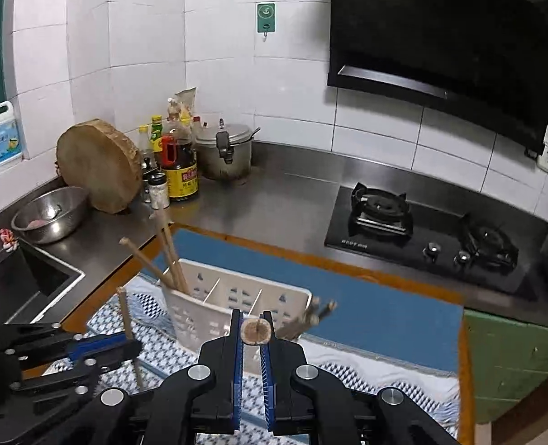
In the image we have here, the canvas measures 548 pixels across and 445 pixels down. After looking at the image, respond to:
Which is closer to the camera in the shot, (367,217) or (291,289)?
(291,289)

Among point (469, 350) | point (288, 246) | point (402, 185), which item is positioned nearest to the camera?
point (469, 350)

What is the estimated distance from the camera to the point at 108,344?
0.17 m

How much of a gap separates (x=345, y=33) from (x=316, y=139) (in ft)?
1.45

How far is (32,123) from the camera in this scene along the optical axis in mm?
655

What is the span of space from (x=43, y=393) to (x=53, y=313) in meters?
0.48

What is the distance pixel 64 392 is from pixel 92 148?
2.574ft

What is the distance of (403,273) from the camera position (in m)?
0.64

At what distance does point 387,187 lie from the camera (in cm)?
103.1

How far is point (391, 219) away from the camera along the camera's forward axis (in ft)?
2.63

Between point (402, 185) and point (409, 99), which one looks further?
point (402, 185)

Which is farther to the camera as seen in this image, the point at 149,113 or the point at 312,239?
the point at 149,113

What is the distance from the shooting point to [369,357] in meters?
0.41

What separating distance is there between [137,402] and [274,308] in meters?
0.32

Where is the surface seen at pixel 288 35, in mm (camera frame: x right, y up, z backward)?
(72, 711, -884)

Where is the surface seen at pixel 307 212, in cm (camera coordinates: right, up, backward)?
(10.5, 3.1, -86.9)

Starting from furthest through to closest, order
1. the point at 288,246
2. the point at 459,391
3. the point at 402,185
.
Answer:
the point at 402,185 → the point at 288,246 → the point at 459,391

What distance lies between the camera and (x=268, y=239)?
2.376 feet

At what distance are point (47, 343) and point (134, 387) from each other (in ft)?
0.79

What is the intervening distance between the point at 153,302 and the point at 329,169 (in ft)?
2.73

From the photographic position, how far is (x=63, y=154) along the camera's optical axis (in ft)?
2.40

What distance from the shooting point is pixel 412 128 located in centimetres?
91.4

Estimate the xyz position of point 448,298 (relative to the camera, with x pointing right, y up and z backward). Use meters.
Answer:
(0.424, -0.168, -0.558)
